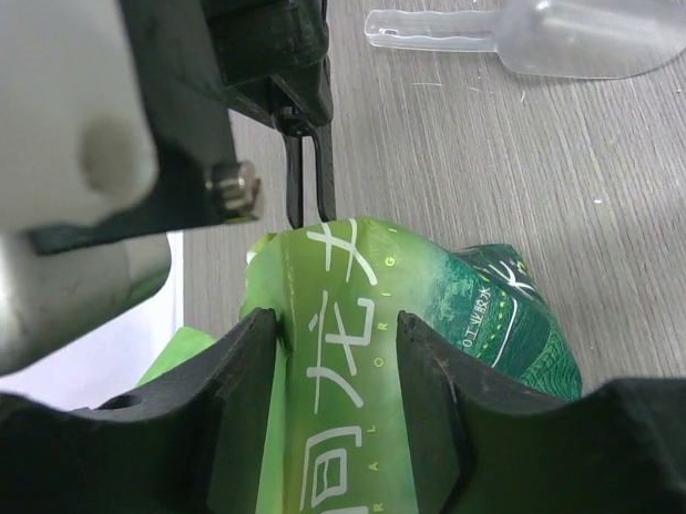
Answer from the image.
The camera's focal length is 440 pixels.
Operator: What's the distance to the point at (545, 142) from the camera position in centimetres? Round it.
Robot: 30 centimeters.
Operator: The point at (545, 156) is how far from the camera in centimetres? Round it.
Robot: 30 centimeters.
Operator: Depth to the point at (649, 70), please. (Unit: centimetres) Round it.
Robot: 27 centimeters.
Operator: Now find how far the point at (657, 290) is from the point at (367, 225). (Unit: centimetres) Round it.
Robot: 19 centimeters.
